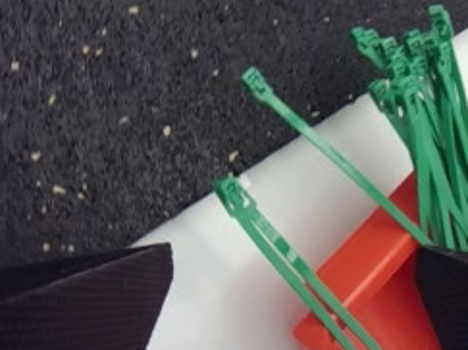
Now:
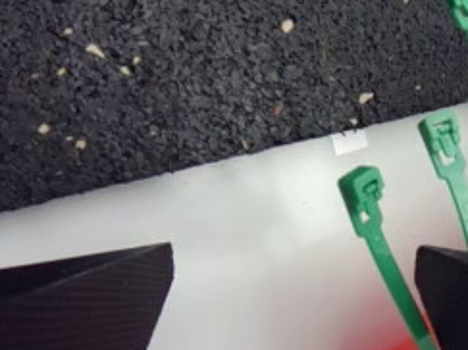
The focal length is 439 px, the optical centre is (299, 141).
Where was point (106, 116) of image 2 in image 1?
[80, 226]
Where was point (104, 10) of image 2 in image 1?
[54, 163]
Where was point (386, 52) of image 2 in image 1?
[238, 120]
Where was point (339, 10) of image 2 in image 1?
[197, 105]
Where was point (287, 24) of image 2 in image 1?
[166, 129]
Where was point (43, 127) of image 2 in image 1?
[45, 245]
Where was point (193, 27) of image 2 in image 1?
[111, 154]
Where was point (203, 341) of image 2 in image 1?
[190, 346]
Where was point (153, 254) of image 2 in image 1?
on the gripper
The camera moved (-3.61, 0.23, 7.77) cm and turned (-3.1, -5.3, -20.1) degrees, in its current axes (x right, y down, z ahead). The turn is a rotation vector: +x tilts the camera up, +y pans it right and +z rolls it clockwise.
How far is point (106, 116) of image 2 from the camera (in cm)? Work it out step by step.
In image 1: (80, 226)
Lens distortion: too large to triangulate
Depth ≈ 12.5 cm
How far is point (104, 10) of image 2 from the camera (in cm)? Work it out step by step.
In image 1: (54, 163)
Lens distortion: too large to triangulate
Depth ≈ 12.4 cm
